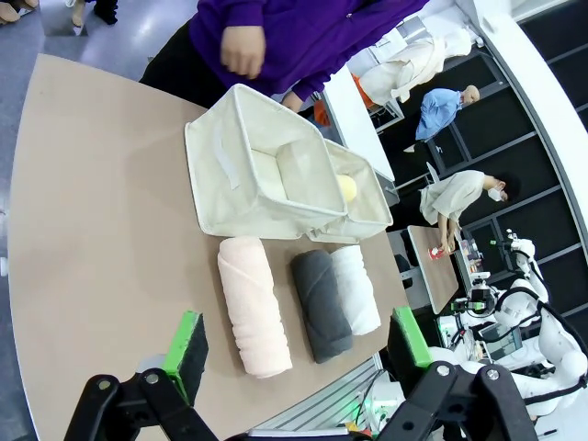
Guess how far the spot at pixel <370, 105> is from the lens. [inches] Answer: roughly 90.0 in
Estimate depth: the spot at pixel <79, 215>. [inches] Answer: roughly 14.3 in
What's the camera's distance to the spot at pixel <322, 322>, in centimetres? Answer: roughly 60.9 cm
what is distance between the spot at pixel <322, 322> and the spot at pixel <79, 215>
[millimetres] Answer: roughly 452 mm
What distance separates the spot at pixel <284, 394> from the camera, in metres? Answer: roughly 0.523 m
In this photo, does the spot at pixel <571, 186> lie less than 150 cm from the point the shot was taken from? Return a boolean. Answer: false
